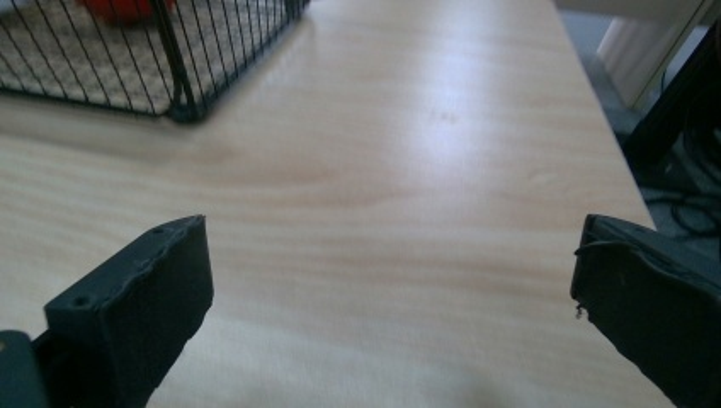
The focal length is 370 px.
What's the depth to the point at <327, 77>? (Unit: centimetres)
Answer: About 25.0 cm
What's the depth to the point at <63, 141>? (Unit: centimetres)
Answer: About 19.7 cm
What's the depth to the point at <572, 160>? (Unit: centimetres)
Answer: About 20.1 cm
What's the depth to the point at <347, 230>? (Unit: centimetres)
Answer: About 16.2 cm
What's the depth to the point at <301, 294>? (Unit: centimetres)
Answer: About 13.9 cm
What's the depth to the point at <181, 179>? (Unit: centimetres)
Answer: About 17.9 cm
